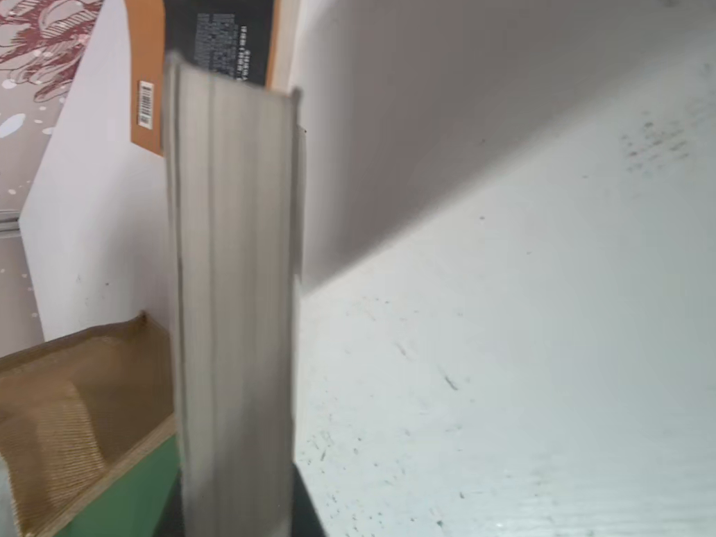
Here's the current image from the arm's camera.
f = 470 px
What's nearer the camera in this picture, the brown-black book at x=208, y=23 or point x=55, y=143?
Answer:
the brown-black book at x=208, y=23
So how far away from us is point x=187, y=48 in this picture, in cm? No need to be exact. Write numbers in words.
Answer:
thirty-six centimetres
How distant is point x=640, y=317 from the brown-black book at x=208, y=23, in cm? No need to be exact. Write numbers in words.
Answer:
thirty-two centimetres
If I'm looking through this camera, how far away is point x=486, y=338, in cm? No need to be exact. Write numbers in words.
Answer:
twenty-seven centimetres
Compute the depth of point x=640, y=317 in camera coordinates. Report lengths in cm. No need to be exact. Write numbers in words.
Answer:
twenty-three centimetres
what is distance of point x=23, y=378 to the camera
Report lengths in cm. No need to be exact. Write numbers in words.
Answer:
thirty-four centimetres
